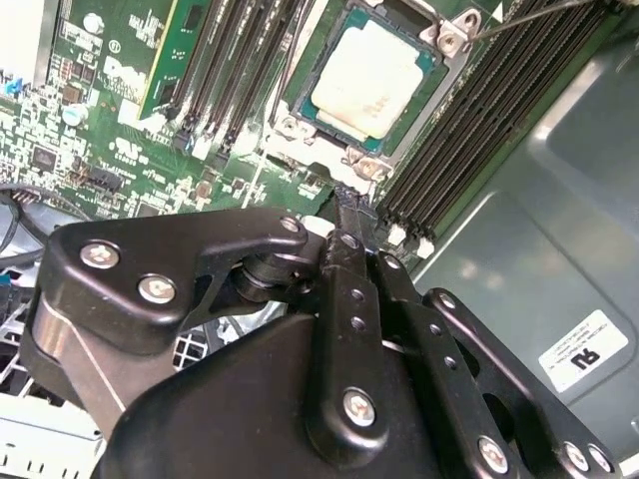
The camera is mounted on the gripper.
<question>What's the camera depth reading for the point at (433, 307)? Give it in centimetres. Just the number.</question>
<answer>11.6</answer>
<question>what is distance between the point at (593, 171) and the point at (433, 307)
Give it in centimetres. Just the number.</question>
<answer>11.2</answer>
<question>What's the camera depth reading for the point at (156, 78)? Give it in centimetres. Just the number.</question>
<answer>16.0</answer>
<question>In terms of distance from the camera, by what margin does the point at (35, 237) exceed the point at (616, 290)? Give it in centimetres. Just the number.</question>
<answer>8.6</answer>
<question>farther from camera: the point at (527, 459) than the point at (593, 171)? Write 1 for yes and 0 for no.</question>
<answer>0</answer>
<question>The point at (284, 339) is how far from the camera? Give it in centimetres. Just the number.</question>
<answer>7.8</answer>
